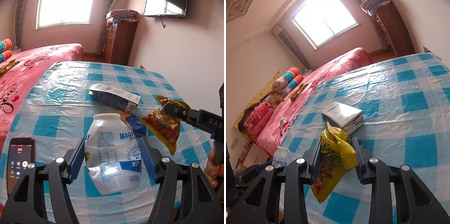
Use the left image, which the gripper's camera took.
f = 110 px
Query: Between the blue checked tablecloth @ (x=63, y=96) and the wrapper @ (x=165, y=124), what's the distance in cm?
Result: 25cm.
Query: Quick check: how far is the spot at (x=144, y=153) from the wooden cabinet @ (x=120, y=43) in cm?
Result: 170cm.
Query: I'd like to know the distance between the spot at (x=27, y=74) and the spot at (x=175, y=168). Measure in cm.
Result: 86cm.
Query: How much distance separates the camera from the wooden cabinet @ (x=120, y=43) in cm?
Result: 139cm.
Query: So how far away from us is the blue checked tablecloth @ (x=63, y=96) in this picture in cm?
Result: 27cm.
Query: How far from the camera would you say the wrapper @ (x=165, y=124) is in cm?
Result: 15cm.
